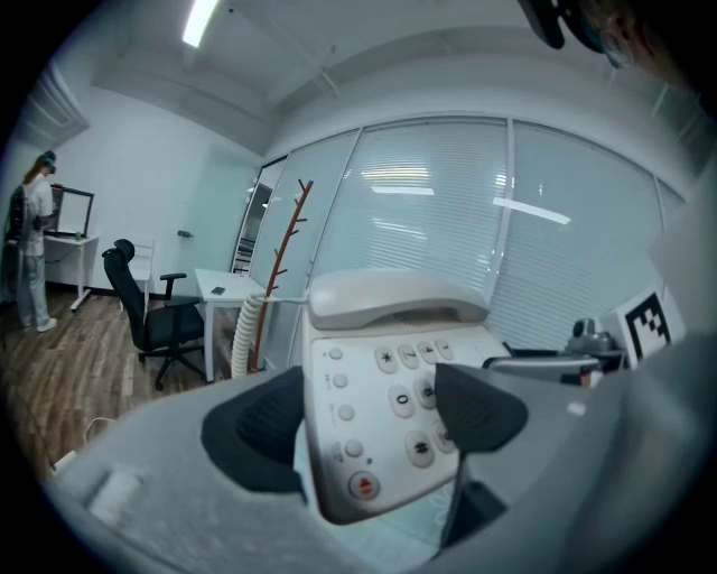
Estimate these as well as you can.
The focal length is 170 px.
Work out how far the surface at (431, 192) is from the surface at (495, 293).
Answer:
61.4 centimetres
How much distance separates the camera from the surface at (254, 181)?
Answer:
214.6 centimetres
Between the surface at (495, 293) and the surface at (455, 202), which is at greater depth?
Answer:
The surface at (455, 202)
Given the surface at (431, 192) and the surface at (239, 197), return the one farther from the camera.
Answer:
The surface at (239, 197)
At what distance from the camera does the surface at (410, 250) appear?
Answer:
86.8 centimetres
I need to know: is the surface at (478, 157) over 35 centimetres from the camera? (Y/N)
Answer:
Y
